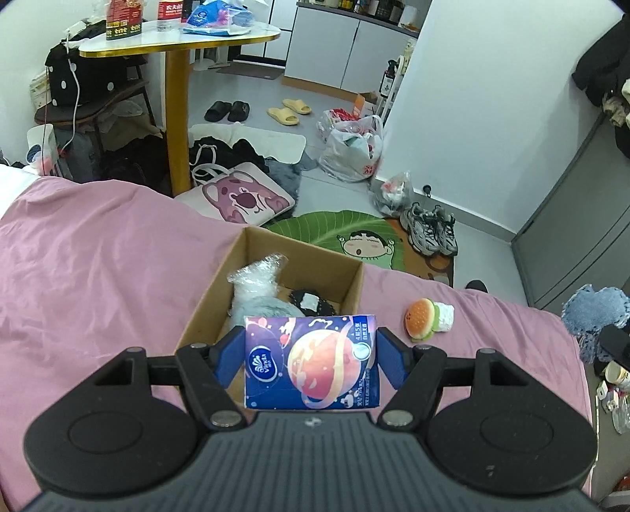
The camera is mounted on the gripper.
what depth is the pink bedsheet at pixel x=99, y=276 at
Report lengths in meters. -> 0.338 meters
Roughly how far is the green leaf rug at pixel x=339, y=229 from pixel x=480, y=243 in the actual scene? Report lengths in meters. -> 0.763 meters
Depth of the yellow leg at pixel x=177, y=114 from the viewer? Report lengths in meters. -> 0.725 meters
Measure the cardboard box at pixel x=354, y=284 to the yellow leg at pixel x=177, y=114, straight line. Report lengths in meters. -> 0.757 meters
